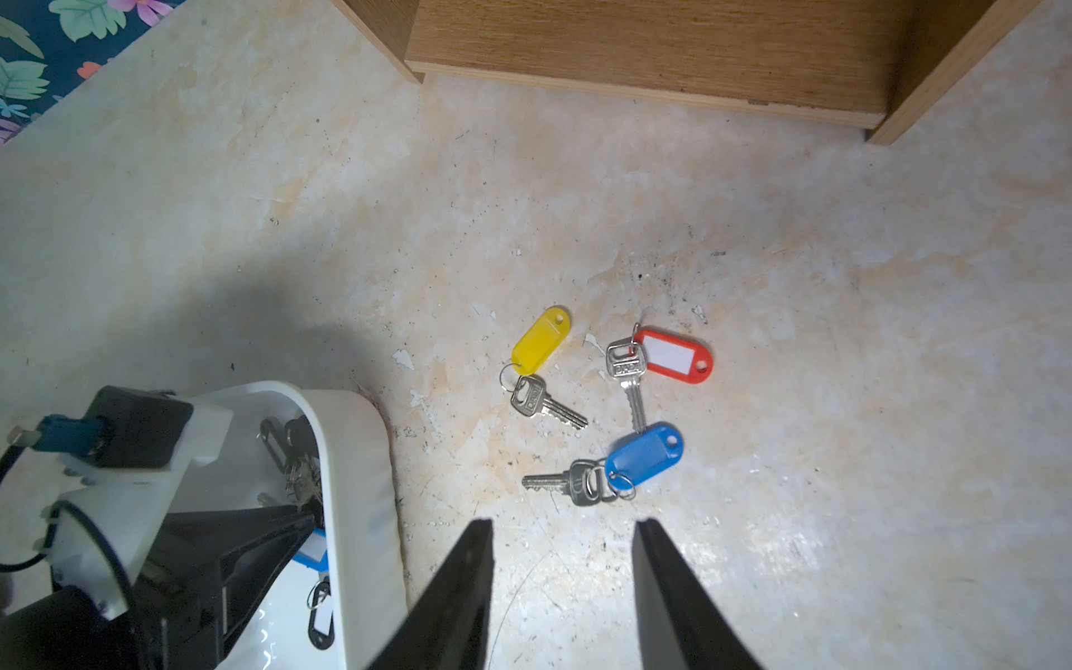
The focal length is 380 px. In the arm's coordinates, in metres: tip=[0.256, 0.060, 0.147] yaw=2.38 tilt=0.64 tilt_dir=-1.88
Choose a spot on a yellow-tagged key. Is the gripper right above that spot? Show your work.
Yellow-tagged key: at (541, 340)
Where the gripper would land: (621, 444)
Offset right in the image ≈ -0.050 m
Offset up in the image ≈ 0.058 m
Image right, in the arm's axes = (cos(yaw), sin(yaw)) = (cos(2.38), sin(2.38)) = (-0.724, 0.690)
Image up, in the arm's axes = (-sin(yaw), cos(yaw)) = (-0.690, -0.724)
Move = offset right · image right + offset up · image up = -0.050 · (-0.724, 0.690) + 0.058 · (-0.690, -0.724) = (-0.004, -0.076) m
Goal = tip + move = (0.256, 0.060) + (-0.004, -0.076) = (0.252, -0.016) m
Length of the move = √((-0.004)² + (-0.076)²) = 0.076 m
Lined up (within 0.02 m)? 0.076 ≥ 0.02, so no
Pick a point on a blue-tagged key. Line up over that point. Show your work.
Blue-tagged key: at (644, 455)
Where the gripper would land: (621, 444)
Offset right in the image ≈ 0.013 m
Offset up in the image ≈ -0.005 m
Image right, in the arm's axes = (cos(yaw), sin(yaw)) = (cos(2.38), sin(2.38)) = (-0.724, 0.690)
Image up, in the arm's axes = (-sin(yaw), cos(yaw)) = (-0.690, -0.724)
Move = offset right · image right + offset up · image up = 0.013 · (-0.724, 0.690) + (-0.005) · (-0.690, -0.724) = (-0.006, 0.013) m
Goal = tip + move = (0.256, 0.060) + (-0.006, 0.013) = (0.250, 0.073) m
Length of the move = √((-0.006)² + 0.013²) = 0.014 m
Already lined up (within 0.02 m)? 0.014 < 0.02, so yes
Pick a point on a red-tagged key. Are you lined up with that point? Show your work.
Red-tagged key: at (672, 356)
Where the gripper would land: (621, 444)
Offset right in the image ≈ 0.031 m
Offset up in the image ≈ 0.049 m
Image right, in the arm's axes = (cos(yaw), sin(yaw)) = (cos(2.38), sin(2.38)) = (-0.724, 0.690)
Image up, in the arm's axes = (-sin(yaw), cos(yaw)) = (-0.690, -0.724)
Move = offset right · image right + offset up · image up = 0.031 · (-0.724, 0.690) + 0.049 · (-0.690, -0.724) = (-0.056, -0.014) m
Goal = tip + move = (0.256, 0.060) + (-0.056, -0.014) = (0.200, 0.046) m
Length of the move = √((-0.056)² + (-0.014)²) = 0.058 m
Lined up (within 0.02 m)? 0.058 ≥ 0.02, so no
